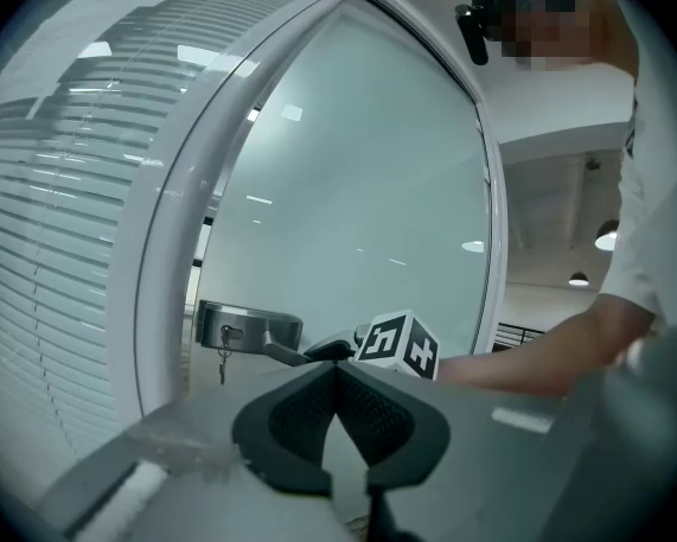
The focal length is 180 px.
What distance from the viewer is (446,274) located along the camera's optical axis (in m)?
0.433

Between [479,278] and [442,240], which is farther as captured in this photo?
[479,278]

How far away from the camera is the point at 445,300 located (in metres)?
0.441

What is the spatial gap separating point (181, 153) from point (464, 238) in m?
0.643

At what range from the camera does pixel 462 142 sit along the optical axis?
19.54 inches

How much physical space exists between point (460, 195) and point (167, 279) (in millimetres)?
671

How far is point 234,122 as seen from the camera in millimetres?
133

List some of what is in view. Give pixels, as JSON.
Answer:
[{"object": "glass door", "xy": [347, 199]}]

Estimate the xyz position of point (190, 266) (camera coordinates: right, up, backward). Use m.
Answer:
(-0.143, 0.004, -0.141)

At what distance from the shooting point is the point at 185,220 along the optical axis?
0.121m

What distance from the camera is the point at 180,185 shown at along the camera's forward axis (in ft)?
0.364

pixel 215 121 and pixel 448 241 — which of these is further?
pixel 448 241

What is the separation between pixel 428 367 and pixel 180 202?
0.900ft

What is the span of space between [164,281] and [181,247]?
0.111ft

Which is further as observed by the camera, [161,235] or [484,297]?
[484,297]

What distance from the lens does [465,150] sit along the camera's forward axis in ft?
1.653

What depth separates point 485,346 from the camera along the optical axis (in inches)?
23.47

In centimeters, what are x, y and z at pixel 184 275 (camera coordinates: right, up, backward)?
(-14.3, -0.5, -13.3)
